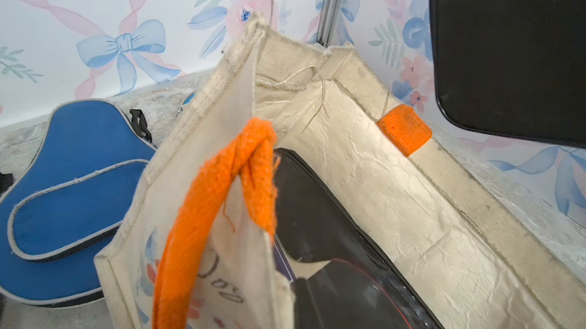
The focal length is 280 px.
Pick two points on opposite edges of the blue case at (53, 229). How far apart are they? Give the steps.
True span ≈ 27.1 cm
Endpoints: (27, 303), (101, 100)
Span in the image = sqrt((101 - 27)^2 + (303 - 100)^2) = 216 px
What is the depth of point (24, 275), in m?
0.26
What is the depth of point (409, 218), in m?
0.25
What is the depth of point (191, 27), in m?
0.55
